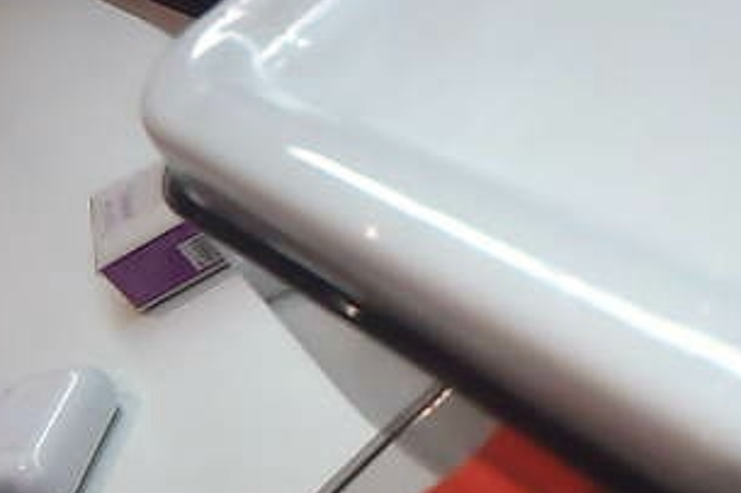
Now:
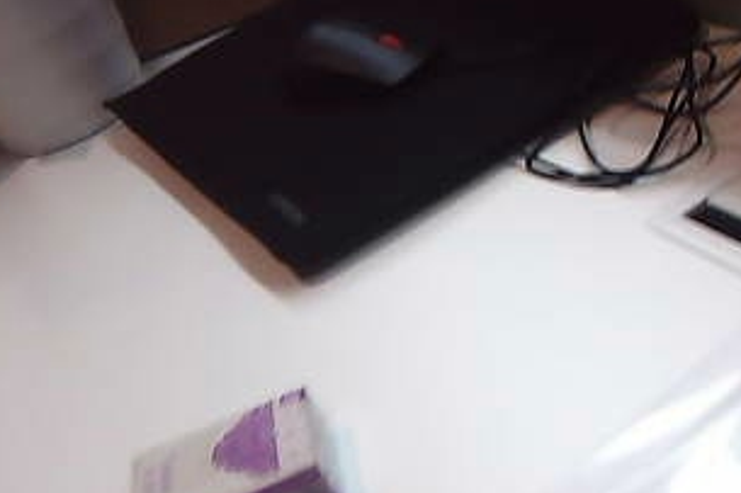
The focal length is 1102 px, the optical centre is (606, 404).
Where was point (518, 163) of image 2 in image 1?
out of view
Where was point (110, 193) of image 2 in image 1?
[42, 11]
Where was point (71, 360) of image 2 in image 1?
[20, 155]
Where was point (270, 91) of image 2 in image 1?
out of view
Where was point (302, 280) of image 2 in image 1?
hidden
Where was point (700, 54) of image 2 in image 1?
out of view
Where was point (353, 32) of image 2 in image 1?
out of view
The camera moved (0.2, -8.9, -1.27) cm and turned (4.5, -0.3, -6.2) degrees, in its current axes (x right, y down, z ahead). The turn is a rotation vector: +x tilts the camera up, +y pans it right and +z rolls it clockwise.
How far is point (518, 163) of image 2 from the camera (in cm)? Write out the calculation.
Same point in image 1: out of view, so can't triangulate
Depth by eye ≈ 60.5 cm
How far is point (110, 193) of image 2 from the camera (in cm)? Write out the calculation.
Same point in image 1: (42, 11)
Lens distortion: small
Without the rotation = (42, 11) rotated by (-4.5, 0.3, 6.2) degrees = (104, 51)
Parallax in y = 51 - 193 = -142 px
Pixels from centre = 51 - 404 = -353 px
Depth = (focal length * move down - pixels from centre * move ahead) / parallax = (1102 * (-8.9) - (-353) * (-1.27)) / (-142) = (-9807.8 - 448.31) / (-142) = -10256.11 / (-142) = 72.2 cm
